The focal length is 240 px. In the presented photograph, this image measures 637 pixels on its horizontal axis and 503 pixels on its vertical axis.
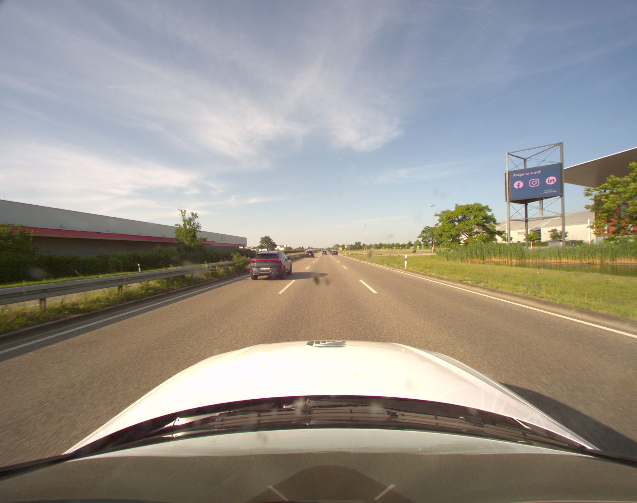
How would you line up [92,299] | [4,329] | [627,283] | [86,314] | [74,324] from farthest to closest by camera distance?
[627,283] > [92,299] > [86,314] > [74,324] > [4,329]

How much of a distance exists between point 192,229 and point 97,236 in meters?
15.9

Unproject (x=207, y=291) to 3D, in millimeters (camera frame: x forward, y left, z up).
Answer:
(9530, 4609, -1628)

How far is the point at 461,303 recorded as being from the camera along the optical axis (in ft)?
22.3

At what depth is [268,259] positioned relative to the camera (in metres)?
11.7

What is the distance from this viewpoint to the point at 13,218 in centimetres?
2960

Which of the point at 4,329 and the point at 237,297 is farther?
the point at 237,297

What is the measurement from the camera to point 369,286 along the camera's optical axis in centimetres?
1027

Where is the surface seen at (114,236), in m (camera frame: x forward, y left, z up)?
(39.10, 34.17, 2.26)

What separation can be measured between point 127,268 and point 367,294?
39.5 meters

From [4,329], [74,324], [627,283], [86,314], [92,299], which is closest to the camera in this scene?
[4,329]

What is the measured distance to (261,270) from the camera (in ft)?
38.0

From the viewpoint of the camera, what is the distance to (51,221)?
33.7m

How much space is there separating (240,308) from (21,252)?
106 ft

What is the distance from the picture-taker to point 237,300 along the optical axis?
752 cm

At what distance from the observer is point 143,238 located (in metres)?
45.2

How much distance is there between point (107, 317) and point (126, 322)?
932mm

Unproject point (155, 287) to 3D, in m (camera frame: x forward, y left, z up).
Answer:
(8.77, 6.18, -1.37)

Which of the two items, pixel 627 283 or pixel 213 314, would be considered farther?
pixel 627 283

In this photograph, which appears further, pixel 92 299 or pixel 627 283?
pixel 627 283

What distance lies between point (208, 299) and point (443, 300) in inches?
294

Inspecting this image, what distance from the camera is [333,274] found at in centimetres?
1540

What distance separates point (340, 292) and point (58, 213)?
4733 centimetres
